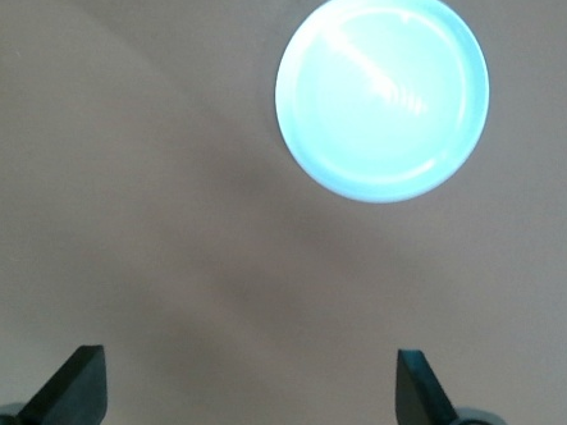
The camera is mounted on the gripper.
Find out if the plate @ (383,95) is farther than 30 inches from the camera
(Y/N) N
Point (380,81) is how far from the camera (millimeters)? The camera is 442 millimeters from point (380,81).
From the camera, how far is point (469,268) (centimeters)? I'd estimate 47.7 centimeters.
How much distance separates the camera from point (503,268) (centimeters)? Roughly 47.4 centimeters from the viewpoint.
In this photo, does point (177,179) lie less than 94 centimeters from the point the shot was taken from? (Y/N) Y
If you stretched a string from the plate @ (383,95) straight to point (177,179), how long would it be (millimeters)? 211 millimeters or so.
